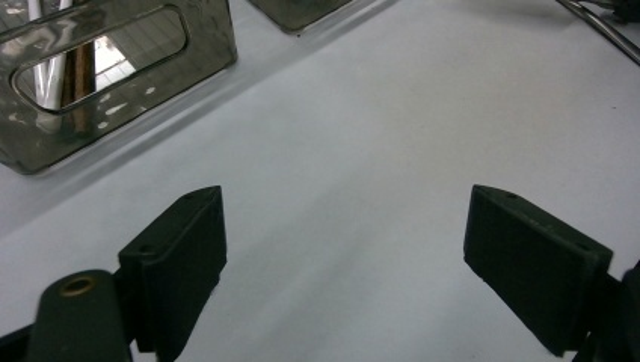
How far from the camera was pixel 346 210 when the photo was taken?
0.192 metres

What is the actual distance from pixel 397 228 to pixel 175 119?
154mm

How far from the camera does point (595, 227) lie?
19.8 centimetres

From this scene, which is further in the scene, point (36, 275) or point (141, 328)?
point (36, 275)

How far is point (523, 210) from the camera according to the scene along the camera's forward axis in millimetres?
80

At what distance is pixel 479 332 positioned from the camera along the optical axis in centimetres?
16.8

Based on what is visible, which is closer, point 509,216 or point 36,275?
point 509,216

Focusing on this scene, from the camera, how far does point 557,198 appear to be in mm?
205

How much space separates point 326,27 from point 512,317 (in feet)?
0.758

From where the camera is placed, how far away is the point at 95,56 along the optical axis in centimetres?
22.4

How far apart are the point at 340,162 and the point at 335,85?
0.062 metres

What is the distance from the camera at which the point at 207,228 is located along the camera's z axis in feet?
0.278

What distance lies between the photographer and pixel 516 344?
0.167 m

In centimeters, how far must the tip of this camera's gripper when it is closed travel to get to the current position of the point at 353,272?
7.7

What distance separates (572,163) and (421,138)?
103 millimetres

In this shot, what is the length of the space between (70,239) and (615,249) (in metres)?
0.309

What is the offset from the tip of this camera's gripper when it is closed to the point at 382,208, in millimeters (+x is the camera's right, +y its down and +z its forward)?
(27, 9, 81)

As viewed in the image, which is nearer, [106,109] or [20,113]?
[20,113]

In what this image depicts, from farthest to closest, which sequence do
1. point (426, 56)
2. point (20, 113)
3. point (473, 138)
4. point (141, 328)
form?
point (426, 56) > point (473, 138) > point (20, 113) > point (141, 328)

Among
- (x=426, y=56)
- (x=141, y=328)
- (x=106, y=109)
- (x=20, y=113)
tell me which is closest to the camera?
(x=141, y=328)

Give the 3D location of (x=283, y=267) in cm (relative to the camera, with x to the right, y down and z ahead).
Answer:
(-2.0, 4.6, 17.6)

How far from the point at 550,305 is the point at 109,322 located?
87mm

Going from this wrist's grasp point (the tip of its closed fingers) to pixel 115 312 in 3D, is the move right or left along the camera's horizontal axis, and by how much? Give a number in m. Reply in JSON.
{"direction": "left", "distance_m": 0.044}

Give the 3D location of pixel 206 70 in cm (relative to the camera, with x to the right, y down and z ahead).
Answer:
(-7.5, -7.4, 21.6)

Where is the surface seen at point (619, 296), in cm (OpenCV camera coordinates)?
(5.7, 2.2, 6.2)

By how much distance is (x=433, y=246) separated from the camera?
18.6 cm

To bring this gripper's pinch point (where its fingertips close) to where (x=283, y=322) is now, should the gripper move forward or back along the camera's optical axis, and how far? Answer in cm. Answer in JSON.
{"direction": "forward", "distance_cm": 5.1}
